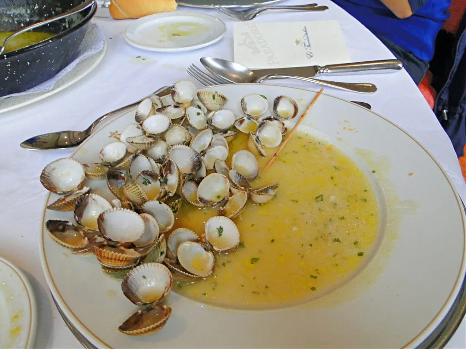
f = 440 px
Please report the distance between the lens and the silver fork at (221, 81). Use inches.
Around 18.6in.
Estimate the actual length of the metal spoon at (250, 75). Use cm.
Around 19.3cm.
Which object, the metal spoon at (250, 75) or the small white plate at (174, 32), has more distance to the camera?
The small white plate.
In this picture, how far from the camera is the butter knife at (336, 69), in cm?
Around 47.1cm.
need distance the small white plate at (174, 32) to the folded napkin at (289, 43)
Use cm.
Around 14.9cm.
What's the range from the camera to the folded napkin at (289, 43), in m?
Around 0.520m.
